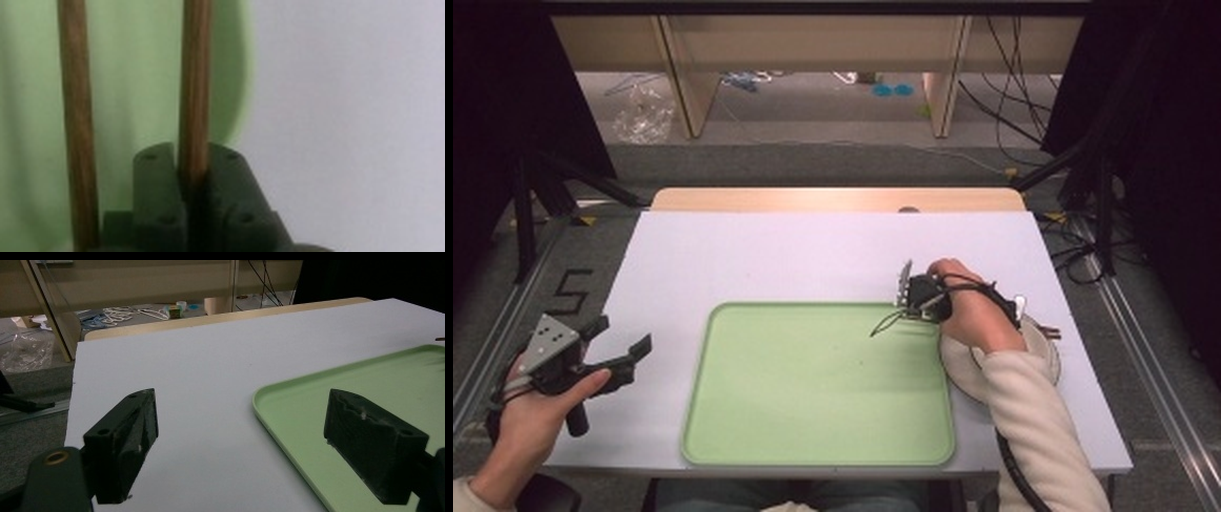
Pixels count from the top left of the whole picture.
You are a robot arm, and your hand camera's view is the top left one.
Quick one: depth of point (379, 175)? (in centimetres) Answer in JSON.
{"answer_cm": 18.2}
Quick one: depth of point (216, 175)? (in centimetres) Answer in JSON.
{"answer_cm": 9.3}
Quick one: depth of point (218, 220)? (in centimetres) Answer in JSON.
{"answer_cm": 8.0}
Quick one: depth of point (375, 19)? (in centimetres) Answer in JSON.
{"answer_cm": 16.7}
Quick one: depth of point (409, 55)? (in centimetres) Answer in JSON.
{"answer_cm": 17.8}
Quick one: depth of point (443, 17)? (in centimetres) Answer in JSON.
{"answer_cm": 18.2}
